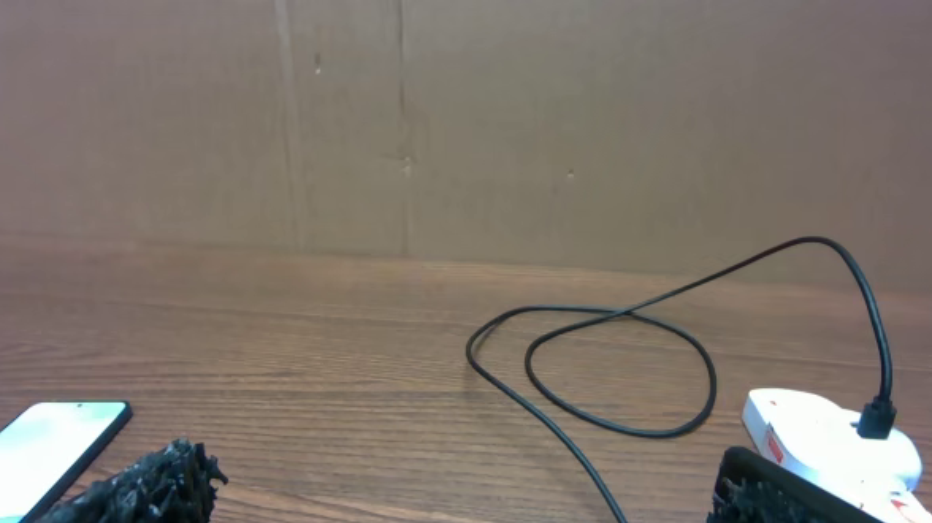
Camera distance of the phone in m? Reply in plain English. The phone lies at roughly 0.327 m from the camera.
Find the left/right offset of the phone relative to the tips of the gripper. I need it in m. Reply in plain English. The sideways correction needed to align the end effector with the phone is 0.282 m left.
